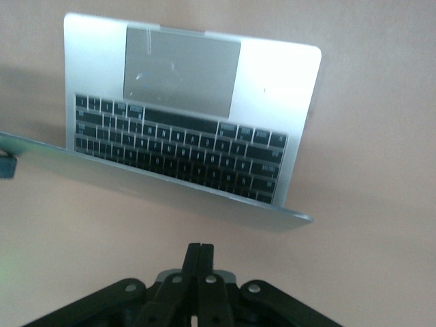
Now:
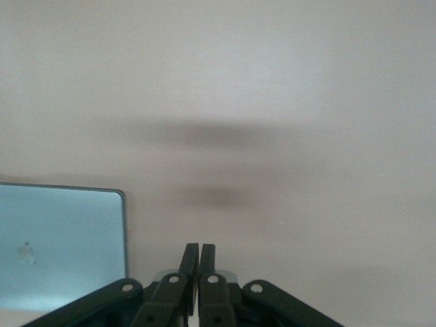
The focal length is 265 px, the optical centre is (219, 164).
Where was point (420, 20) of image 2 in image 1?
out of view
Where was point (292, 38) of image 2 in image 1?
out of view
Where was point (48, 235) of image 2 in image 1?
[205, 99]
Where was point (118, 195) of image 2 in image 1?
[319, 50]
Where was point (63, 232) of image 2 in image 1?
[226, 97]
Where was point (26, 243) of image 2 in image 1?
[175, 108]
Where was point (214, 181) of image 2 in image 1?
out of view
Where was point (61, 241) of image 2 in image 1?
[220, 110]
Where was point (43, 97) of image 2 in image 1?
out of view
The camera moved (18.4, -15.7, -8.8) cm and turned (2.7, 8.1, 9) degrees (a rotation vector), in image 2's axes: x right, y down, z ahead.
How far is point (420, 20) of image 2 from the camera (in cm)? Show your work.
Same point in image 1: out of view, so can't triangulate
Estimated depth ≈ 30.9 cm
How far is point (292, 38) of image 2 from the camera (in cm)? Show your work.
Same point in image 1: out of view, so can't triangulate
Estimated depth ≈ 31.9 cm
